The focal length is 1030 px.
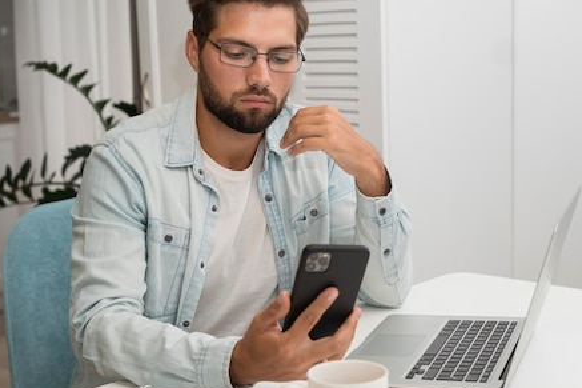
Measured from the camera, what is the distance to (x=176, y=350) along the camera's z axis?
4.45 ft

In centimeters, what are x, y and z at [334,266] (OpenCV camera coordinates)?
(5, 9, 122)

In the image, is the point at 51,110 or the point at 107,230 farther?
the point at 51,110

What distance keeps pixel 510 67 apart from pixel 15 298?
5.80 feet

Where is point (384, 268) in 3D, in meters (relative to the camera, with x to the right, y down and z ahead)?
(0.15, 0.12, 1.70)

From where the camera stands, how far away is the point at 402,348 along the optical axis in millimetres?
1499

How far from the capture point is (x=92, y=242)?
1567 mm

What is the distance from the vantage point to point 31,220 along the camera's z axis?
1.69 metres

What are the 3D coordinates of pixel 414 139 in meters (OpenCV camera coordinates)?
(0.35, -0.16, 2.96)

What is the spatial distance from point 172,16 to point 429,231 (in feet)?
3.95

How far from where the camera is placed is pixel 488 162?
3.01 m

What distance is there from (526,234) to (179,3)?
4.62ft

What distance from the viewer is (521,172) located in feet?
9.77

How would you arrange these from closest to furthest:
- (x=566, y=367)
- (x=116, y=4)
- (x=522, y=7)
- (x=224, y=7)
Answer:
(x=566, y=367) < (x=224, y=7) < (x=522, y=7) < (x=116, y=4)

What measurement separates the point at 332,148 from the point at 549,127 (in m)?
1.42

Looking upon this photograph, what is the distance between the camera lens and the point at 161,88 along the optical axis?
11.9ft

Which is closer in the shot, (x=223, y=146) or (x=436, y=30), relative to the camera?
(x=223, y=146)

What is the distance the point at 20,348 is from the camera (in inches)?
64.4

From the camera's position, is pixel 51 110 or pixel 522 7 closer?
pixel 522 7

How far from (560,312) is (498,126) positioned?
139 centimetres

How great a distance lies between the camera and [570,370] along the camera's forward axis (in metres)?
1.39

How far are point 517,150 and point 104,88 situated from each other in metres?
1.63

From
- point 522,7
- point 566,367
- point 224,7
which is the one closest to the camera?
point 566,367
